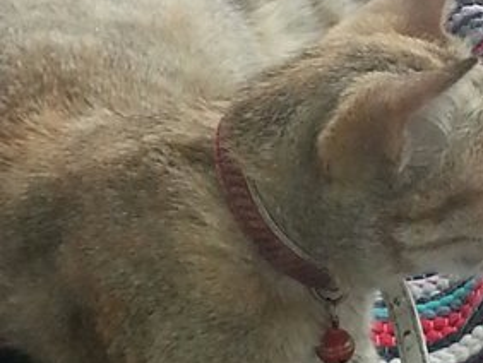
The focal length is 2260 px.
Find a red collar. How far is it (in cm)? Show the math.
Pixel: (262, 223)
Edge pixels: (216, 130), (312, 288)
Span in pixels = √((312 - 216)² + (288 - 130)²) = 185 px
Actual span ≈ 7.5 cm
Distance from the camera = focal length · actual span / span in pixels = 2260 · 7.5 / 185 = 91.6 cm
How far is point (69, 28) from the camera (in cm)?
107.0
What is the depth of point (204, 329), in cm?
92.6
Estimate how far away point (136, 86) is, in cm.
103.9
